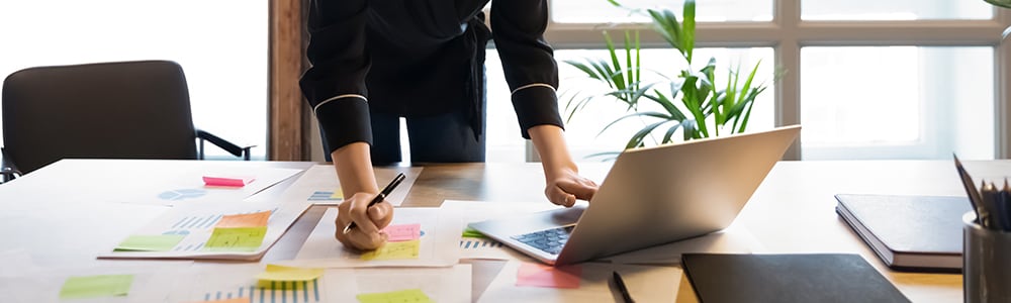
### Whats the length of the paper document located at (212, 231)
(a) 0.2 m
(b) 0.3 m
(b)

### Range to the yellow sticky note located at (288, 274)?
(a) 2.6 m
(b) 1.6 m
(b)

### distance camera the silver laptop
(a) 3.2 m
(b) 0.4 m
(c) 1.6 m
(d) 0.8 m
(c)

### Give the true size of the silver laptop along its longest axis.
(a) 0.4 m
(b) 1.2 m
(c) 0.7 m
(a)

